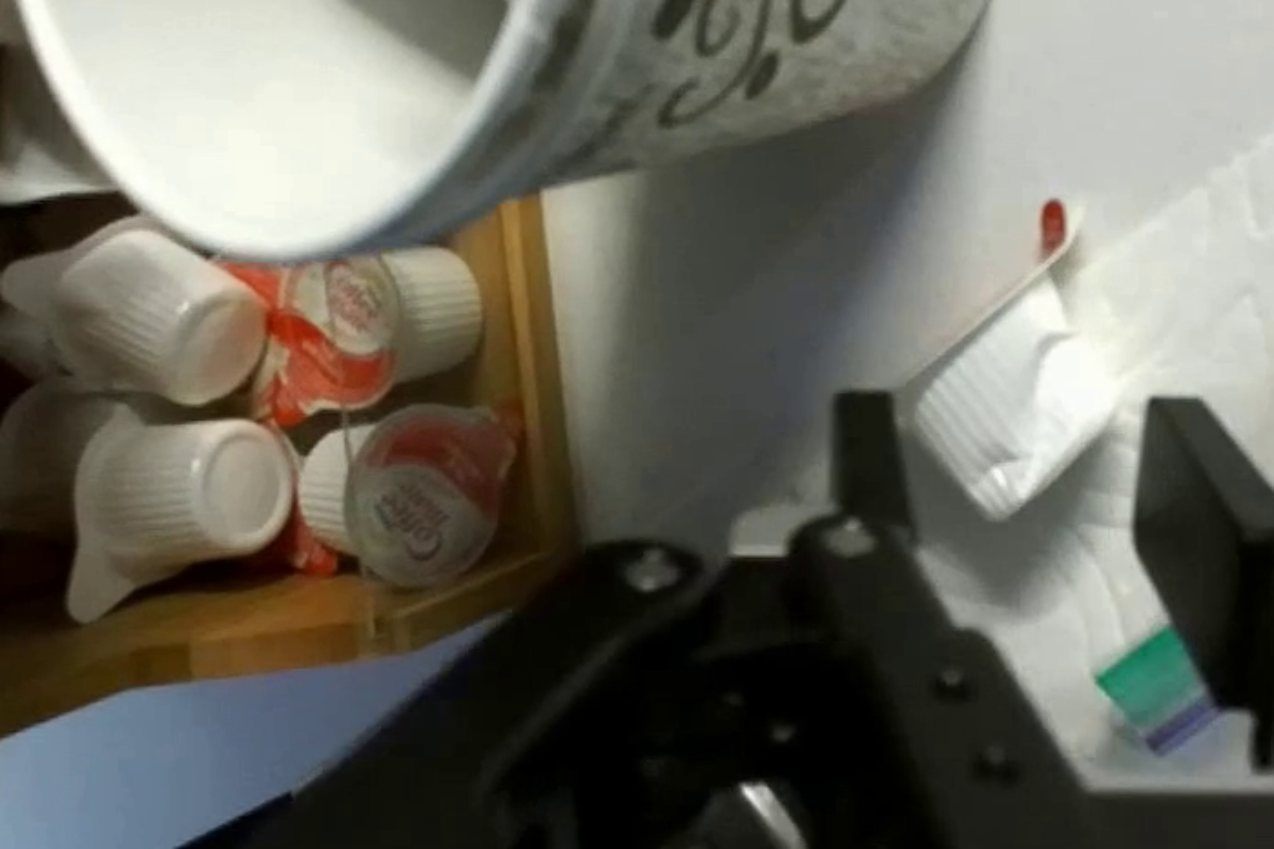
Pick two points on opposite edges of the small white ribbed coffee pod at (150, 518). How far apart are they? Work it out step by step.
Actual size ≈ 3.8 cm
Endpoints: (77, 512), (278, 529)
Apparent size = √((278 − 77)² + (529 − 512)²) = 202 px
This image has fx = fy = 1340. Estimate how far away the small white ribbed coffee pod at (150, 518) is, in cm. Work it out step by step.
Depth = focal length × actual size ÷ apparent size = 1340 × 3.8 ÷ 202 = 25.2 cm
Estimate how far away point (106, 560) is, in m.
0.265
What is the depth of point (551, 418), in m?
0.279
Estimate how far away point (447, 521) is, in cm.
26.3
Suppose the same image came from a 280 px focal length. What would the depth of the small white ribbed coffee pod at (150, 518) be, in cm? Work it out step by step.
Depth = focal length × actual size ÷ apparent size = 280 × 3.8 ÷ 202 = 5.3 cm
